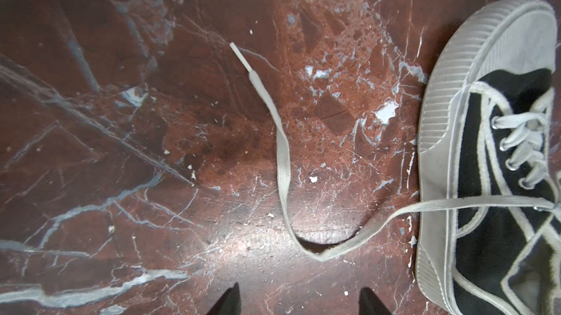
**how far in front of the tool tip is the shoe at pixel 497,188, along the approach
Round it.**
roughly 7 centimetres

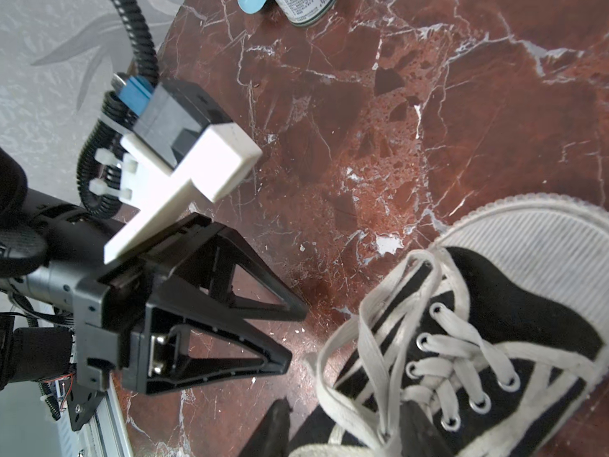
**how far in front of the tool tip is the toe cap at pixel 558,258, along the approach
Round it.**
roughly 5 centimetres

